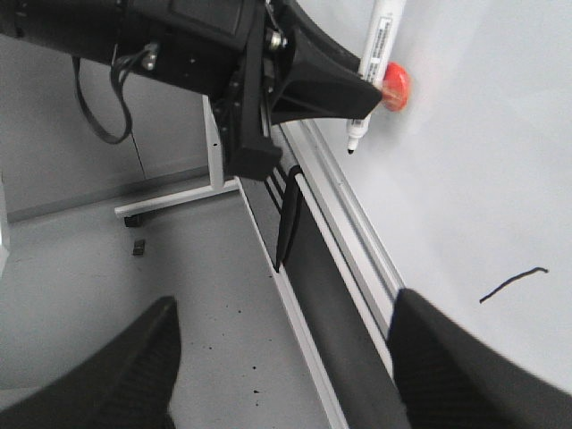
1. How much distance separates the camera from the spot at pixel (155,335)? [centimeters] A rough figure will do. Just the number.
9
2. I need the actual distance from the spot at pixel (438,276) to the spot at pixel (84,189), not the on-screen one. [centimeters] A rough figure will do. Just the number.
105
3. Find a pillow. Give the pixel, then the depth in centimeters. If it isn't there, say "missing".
missing
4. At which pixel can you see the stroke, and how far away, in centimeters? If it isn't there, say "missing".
(510,281), 25cm
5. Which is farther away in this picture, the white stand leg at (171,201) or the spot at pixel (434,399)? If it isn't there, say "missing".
white stand leg at (171,201)
